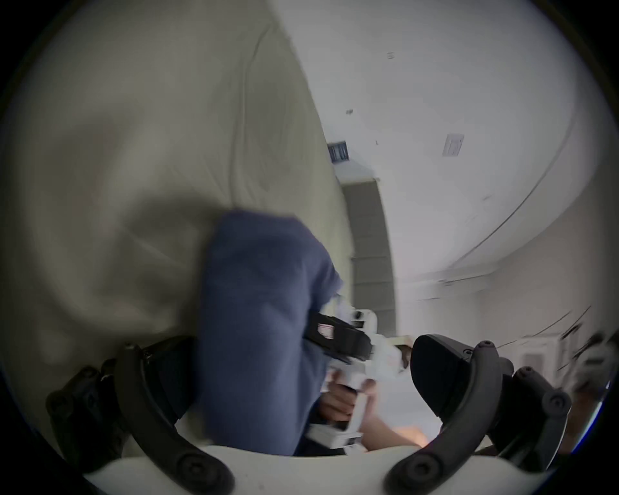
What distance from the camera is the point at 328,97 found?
0.793 meters

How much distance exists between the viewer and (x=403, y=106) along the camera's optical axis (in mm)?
764

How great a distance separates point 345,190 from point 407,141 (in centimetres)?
58.4

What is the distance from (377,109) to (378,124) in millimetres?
111

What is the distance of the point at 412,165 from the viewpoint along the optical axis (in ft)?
3.985

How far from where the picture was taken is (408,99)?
0.714 m

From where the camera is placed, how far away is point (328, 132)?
1.038 m

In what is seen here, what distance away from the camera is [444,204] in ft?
4.966

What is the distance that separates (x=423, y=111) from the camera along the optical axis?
2.499 ft

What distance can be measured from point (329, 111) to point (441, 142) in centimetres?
83.2

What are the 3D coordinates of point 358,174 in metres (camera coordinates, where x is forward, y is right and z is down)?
(1.380, 0.394, -0.597)

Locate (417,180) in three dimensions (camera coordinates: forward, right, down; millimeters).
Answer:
(1339, 931, -584)

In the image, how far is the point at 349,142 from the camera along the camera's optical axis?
3.634 ft

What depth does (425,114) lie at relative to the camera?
30.51 inches

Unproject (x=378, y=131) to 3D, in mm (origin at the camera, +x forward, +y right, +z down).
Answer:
(980, 447, -762)
